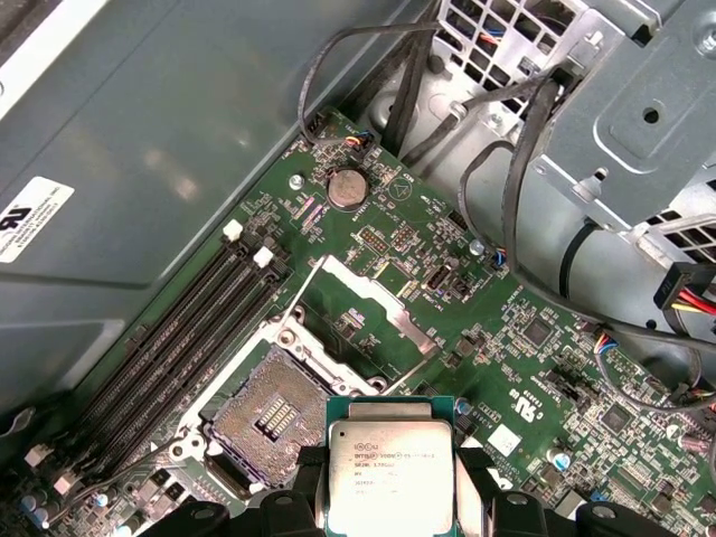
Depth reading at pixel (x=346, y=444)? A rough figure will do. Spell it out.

fourteen centimetres

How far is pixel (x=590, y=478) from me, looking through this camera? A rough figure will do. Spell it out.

twenty-two centimetres

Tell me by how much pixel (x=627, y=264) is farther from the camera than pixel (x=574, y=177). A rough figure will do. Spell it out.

nine centimetres

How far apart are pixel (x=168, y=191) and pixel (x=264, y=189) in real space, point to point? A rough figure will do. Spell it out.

six centimetres

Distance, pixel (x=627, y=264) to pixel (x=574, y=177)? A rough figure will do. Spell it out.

twelve centimetres

